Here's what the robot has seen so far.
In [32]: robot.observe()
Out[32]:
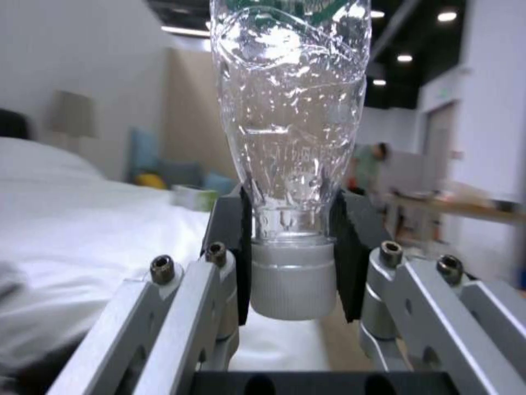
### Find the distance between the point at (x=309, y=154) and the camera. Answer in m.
0.10 m.

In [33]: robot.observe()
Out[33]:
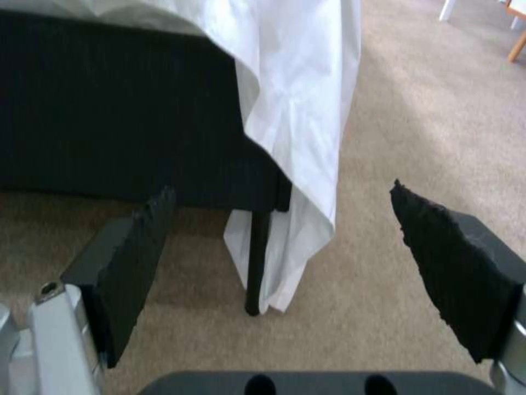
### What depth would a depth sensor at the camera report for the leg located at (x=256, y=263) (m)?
0.39 m.

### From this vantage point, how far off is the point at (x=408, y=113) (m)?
0.95 m.

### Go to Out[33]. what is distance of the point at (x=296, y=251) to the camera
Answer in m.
0.27 m.

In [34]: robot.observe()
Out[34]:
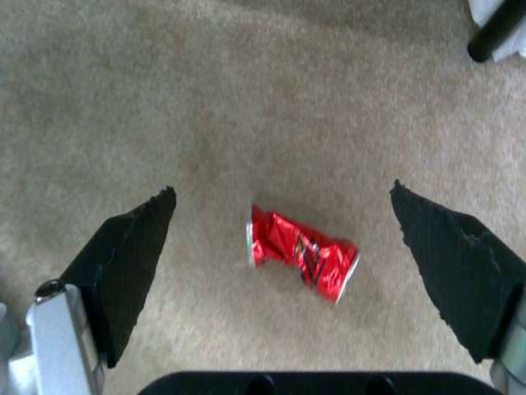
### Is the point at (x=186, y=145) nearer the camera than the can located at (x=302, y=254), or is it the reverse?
The can located at (x=302, y=254).

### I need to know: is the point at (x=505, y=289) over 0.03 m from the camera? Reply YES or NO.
YES.

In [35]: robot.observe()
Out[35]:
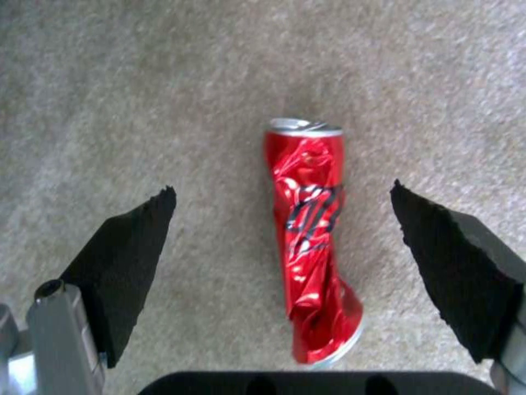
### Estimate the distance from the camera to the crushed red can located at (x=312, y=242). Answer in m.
0.17 m.

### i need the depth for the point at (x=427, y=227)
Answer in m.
0.10 m.

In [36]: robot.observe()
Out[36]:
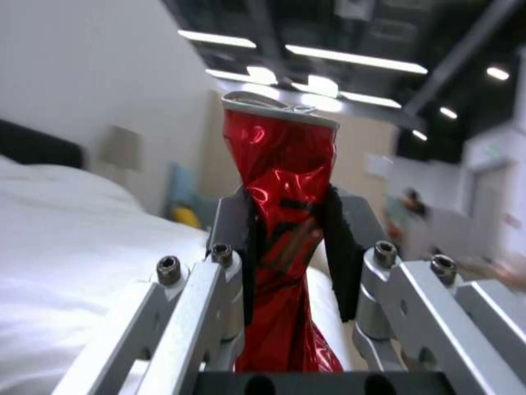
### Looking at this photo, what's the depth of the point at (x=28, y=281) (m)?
0.56 m.

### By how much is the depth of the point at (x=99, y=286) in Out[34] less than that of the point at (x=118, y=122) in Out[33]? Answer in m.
0.20 m.

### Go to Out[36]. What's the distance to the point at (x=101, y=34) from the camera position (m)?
2.12 m.

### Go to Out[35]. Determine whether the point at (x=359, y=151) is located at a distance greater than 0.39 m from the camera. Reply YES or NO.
NO.

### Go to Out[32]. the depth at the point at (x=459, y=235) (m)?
3.84 m.

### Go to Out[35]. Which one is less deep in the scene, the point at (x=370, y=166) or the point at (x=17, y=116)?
The point at (x=370, y=166).

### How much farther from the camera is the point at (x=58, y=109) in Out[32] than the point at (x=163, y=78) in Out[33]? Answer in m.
1.86 m.

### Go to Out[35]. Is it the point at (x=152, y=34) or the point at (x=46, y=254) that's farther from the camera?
The point at (x=46, y=254).

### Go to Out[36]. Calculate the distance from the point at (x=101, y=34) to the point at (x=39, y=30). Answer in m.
0.47 m.

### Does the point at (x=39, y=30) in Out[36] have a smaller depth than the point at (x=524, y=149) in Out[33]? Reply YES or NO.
NO.

